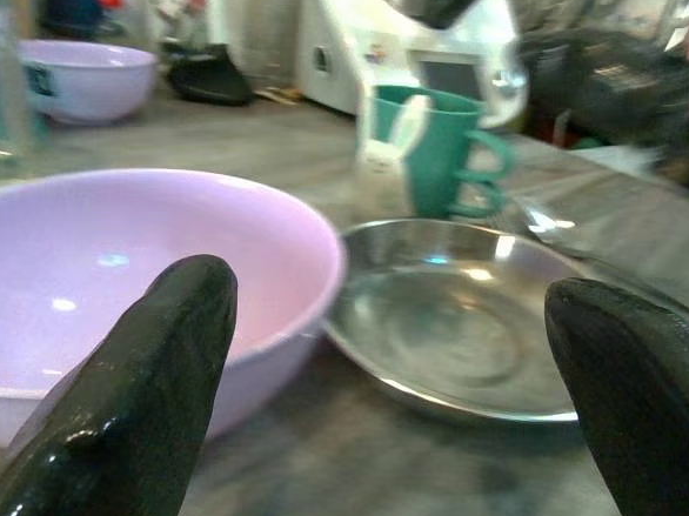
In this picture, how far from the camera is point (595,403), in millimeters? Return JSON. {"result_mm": 80}
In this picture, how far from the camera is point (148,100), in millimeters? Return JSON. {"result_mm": 586}
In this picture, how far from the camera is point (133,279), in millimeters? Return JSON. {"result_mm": 210}
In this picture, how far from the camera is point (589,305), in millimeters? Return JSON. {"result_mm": 81}
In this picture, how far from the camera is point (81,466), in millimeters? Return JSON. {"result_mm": 53}
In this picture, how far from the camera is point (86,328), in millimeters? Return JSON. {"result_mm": 194}
